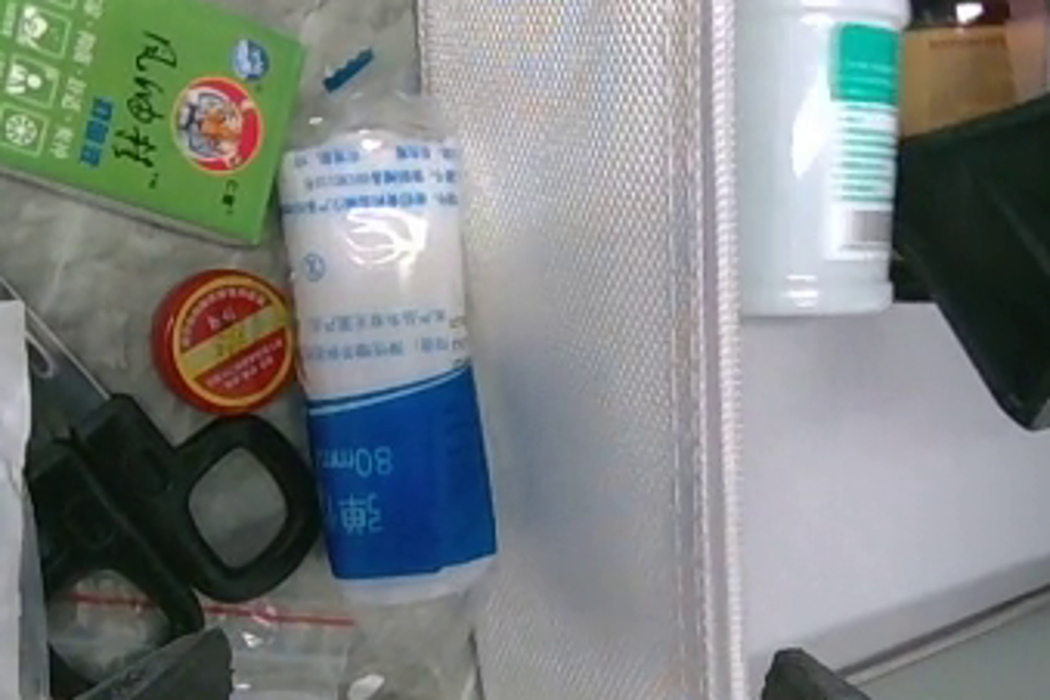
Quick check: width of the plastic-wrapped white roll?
29 millimeters
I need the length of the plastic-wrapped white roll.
94 millimeters
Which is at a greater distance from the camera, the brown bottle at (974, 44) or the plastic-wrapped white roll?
the brown bottle
